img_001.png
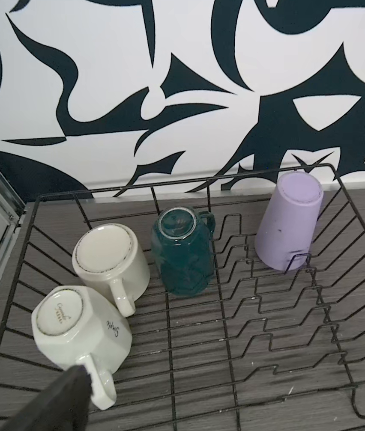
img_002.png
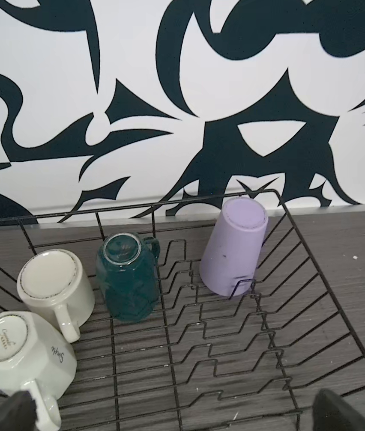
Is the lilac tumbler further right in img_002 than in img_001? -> no
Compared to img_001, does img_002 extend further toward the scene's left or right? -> right
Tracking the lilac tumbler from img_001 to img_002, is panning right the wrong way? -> yes
